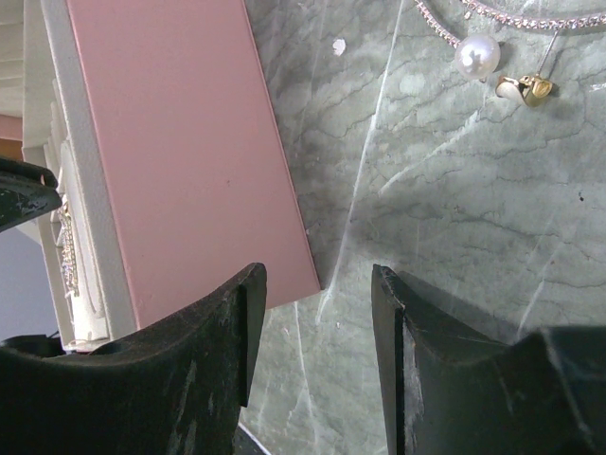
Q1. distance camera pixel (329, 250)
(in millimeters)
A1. 179 mm

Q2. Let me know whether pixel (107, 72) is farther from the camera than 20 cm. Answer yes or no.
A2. no

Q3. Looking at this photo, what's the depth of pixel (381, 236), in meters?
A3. 0.15 m

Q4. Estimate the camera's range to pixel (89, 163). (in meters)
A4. 0.15 m

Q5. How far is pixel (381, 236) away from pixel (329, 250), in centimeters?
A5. 3 cm

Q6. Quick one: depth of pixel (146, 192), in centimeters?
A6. 16 cm

